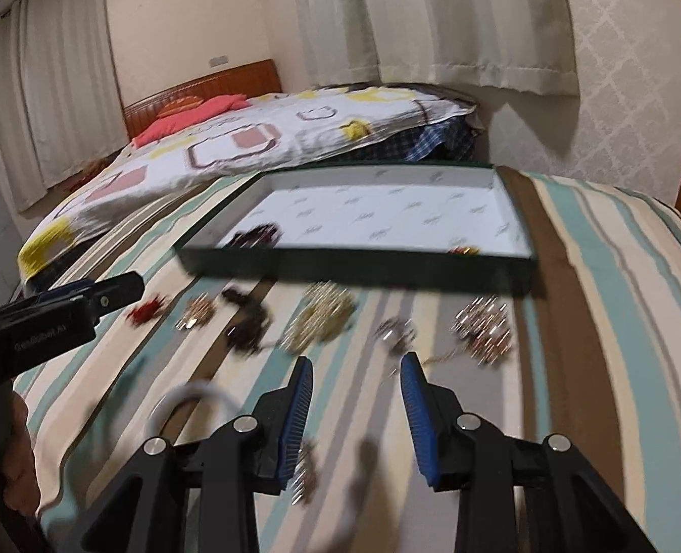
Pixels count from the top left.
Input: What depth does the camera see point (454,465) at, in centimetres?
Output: 6.2 cm.
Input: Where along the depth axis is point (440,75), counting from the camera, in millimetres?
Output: 803 mm.
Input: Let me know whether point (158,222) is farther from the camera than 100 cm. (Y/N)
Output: N.
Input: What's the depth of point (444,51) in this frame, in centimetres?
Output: 73.8 cm.
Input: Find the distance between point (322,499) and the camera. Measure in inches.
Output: 4.7 in.
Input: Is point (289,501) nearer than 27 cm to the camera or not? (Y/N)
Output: Y.
